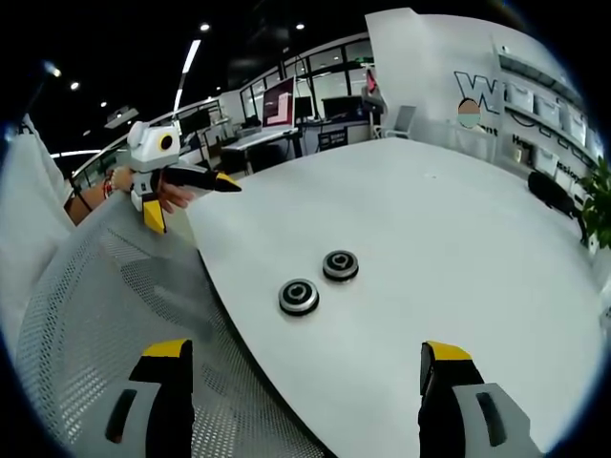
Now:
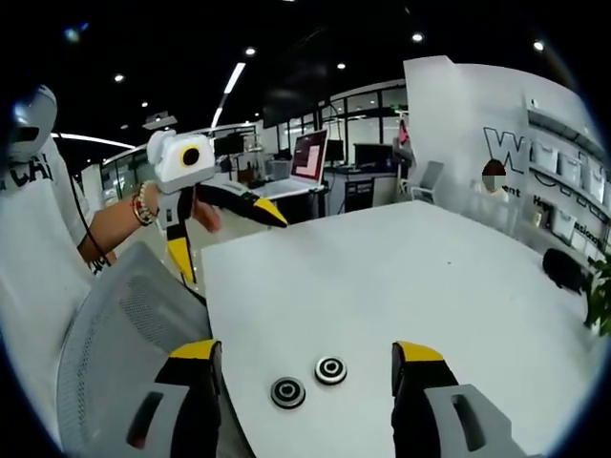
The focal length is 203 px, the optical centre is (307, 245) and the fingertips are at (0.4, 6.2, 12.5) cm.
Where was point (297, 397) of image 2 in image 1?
[310, 298]
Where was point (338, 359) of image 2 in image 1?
[346, 252]
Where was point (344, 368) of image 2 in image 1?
[354, 261]
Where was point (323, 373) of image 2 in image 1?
[332, 267]
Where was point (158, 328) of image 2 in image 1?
[143, 280]
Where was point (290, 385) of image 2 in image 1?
[300, 285]
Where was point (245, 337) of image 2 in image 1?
[240, 260]
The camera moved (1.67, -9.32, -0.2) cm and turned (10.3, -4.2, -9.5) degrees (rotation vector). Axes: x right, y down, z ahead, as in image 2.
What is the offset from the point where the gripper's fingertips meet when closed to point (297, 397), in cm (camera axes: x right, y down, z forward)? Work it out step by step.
Match in image 1: (310, 298)
Lens distortion: too large to triangulate
Estimated depth ~ 19.4 cm
Right of the camera ~ -1.1 cm
Down from the camera ~ 18.4 cm
From the fingertips = (right, down, depth) - fingertips = (-1.1, 18.4, 19.4) - (0.4, 6.2, 12.5) = (-1.5, 12.2, 6.9) cm
If I closed now, would that point be between the fingertips? no
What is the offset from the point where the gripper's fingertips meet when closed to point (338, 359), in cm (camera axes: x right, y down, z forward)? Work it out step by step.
Match in image 1: (346, 252)
Lens distortion: too large to triangulate
Estimated depth ~ 24.3 cm
Right of the camera ~ 4.2 cm
Down from the camera ~ 15.5 cm
From the fingertips = (right, down, depth) - fingertips = (4.2, 15.5, 24.3) - (0.4, 6.2, 12.5) = (3.8, 9.3, 11.8) cm
If I closed now, would that point be between the fingertips? no
